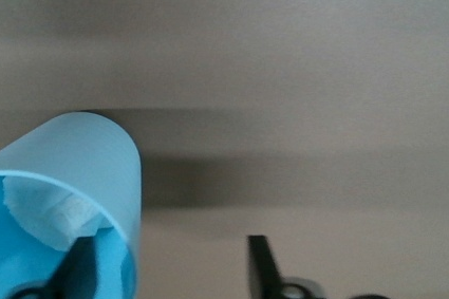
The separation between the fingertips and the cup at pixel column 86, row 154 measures 2 in.
